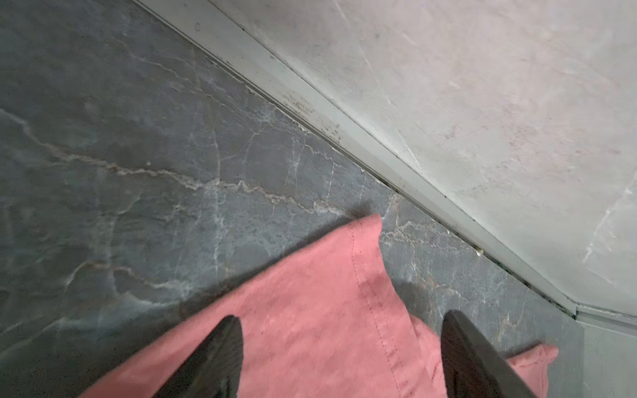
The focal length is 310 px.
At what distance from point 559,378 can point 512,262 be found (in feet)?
0.908

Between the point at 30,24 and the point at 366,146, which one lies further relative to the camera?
the point at 366,146

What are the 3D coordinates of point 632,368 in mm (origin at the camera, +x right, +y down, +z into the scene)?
(630, 316, 627)

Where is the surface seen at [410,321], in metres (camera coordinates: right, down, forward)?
(0.056, 0.067, 0.194)

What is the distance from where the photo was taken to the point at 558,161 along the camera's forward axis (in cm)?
17.1

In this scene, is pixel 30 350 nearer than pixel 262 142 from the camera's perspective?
Yes

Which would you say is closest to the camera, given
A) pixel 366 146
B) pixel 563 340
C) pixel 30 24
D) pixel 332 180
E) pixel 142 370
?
pixel 30 24

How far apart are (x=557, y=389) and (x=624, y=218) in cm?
41.5

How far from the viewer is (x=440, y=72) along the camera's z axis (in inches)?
5.27

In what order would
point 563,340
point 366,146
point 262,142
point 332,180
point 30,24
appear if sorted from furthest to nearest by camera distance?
point 563,340, point 366,146, point 332,180, point 262,142, point 30,24

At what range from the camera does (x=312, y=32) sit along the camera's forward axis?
136 millimetres

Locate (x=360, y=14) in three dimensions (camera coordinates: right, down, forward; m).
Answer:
(0.017, -0.069, 0.117)

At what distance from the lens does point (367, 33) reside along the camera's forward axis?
0.125 metres

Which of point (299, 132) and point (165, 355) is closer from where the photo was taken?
point (165, 355)

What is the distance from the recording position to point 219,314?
0.131 m

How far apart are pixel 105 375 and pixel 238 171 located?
0.238ft

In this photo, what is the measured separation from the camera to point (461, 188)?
0.258 meters

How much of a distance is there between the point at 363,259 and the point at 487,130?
0.318 ft

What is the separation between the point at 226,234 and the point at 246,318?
34mm

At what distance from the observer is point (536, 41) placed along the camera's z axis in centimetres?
10.2

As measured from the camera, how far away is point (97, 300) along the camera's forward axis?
0.108m

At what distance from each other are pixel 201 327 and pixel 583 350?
82.8cm

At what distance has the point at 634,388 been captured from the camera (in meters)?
0.620
